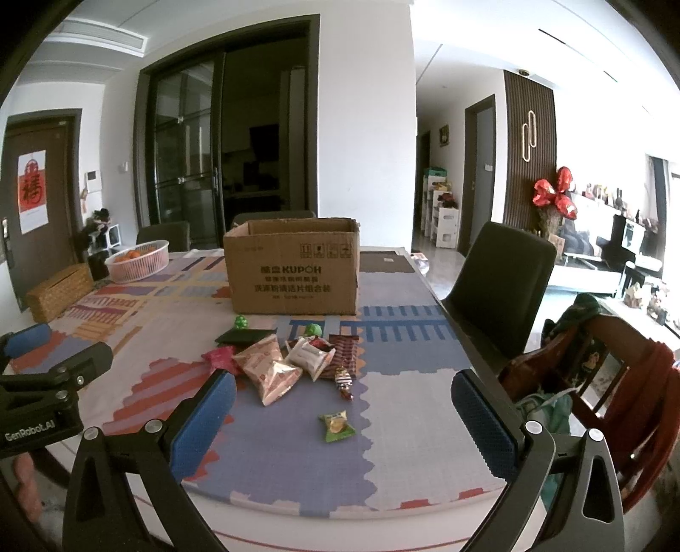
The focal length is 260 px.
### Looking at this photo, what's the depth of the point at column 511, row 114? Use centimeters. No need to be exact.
~172 centimeters

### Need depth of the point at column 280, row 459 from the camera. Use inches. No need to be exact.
~8 inches

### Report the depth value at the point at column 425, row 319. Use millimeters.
~457 millimeters

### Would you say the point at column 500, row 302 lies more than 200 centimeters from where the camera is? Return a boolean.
False

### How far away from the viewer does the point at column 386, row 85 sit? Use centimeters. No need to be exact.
~121 centimeters

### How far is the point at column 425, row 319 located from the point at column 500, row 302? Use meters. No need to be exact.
~0.41 meters

